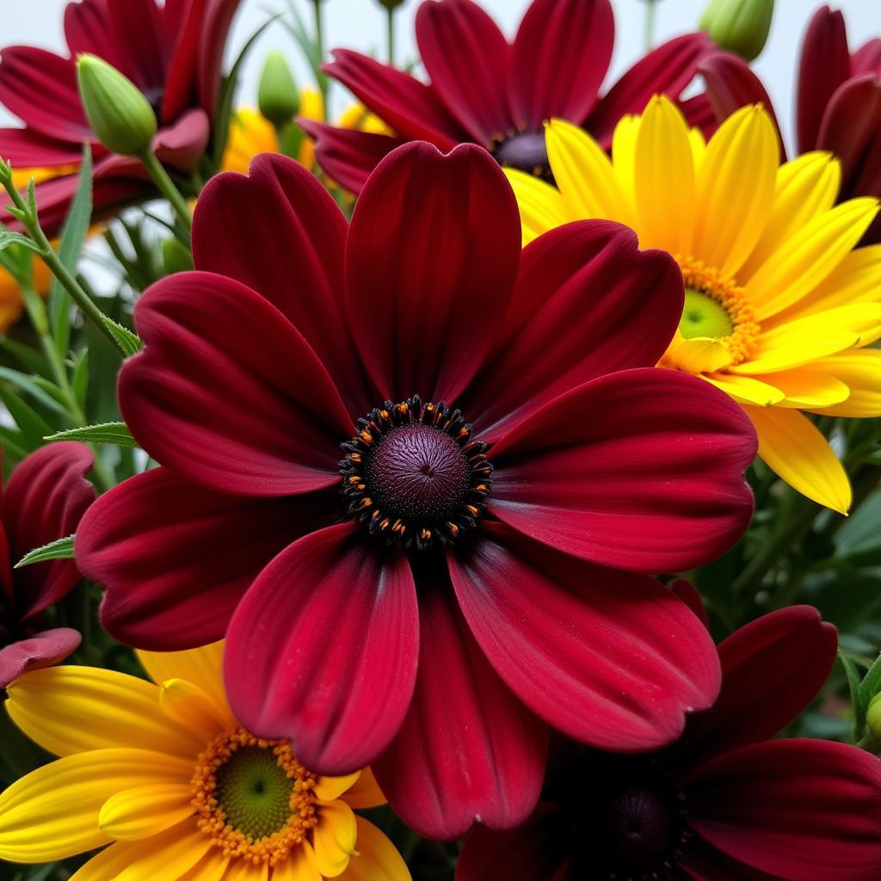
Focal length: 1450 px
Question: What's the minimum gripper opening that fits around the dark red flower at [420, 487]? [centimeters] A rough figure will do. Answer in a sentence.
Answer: A grasp on the dark red flower at [420, 487] requires a jaw opening of about 8 centimeters.

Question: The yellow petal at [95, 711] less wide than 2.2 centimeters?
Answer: yes

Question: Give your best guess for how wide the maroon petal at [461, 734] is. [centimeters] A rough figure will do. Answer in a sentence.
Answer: The maroon petal at [461, 734] is roughly 2 centimeters across.

